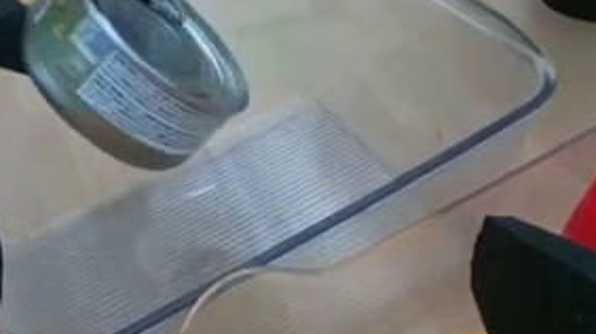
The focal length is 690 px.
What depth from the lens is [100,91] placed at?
212mm

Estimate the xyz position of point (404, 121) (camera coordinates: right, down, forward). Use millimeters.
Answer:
(52, -24, 366)

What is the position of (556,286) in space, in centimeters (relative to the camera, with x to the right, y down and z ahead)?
(3.1, 1.5, 9.3)

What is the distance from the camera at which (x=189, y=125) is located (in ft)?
0.745

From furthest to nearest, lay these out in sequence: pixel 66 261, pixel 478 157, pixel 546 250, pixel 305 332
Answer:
pixel 478 157 → pixel 66 261 → pixel 305 332 → pixel 546 250

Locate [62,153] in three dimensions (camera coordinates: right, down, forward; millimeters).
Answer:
(-132, -7, 368)

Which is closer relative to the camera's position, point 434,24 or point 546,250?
point 546,250

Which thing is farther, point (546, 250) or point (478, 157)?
point (478, 157)

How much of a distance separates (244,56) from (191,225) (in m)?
0.126

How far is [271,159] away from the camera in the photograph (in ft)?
1.166

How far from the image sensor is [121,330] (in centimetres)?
29.4

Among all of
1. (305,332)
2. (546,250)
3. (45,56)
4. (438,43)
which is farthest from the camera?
(438,43)

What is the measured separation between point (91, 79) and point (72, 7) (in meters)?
0.025

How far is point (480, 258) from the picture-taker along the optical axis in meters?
0.111

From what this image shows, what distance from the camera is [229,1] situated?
450mm

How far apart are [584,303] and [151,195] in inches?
10.89

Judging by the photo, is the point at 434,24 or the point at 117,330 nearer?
the point at 117,330

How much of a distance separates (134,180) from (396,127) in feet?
0.451

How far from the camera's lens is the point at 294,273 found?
310mm

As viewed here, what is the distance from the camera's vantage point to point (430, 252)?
12.35 inches

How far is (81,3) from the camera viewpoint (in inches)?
8.30

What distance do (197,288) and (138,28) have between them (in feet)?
0.439

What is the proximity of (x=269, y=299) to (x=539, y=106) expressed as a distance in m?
0.165
